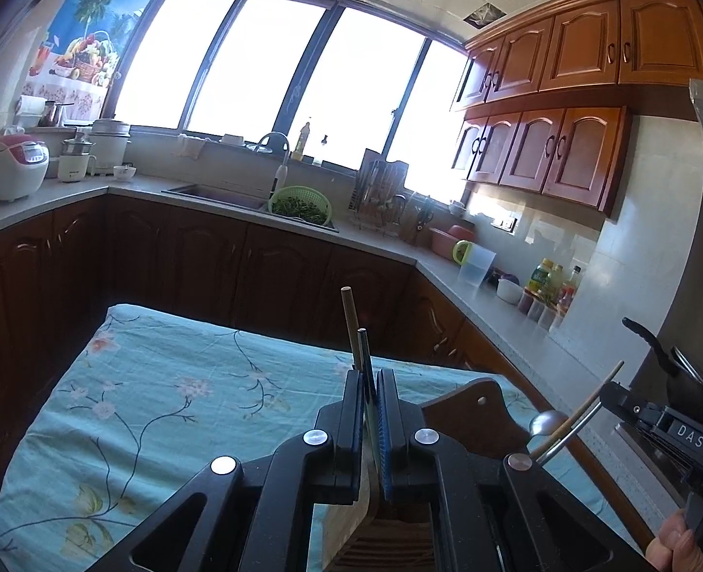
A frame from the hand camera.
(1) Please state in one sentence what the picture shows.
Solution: The picture shows a black gripper near a wooden holder with utensils on a cloth-covered table in a kitchen.
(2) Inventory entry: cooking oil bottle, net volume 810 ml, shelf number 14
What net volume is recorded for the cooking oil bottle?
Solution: 810 ml
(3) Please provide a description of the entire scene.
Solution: The scene is a kitchen with wooden cabinets, a long counter running around the room and a row of bright windows above the sink. In the foreground, a black gripper is positioned over a table covered with a light blue floral cloth, near a wooden holder containing utensils. Appliances, bottles, bowls and a green basket of leafy vegetables are arranged along the counter.
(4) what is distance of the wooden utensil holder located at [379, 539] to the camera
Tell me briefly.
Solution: The camera is 14 centimeters from the wooden utensil holder located at [379, 539].
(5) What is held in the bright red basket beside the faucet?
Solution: The basket beside the faucet is green rather than red, and it holds leafy green vegetables.
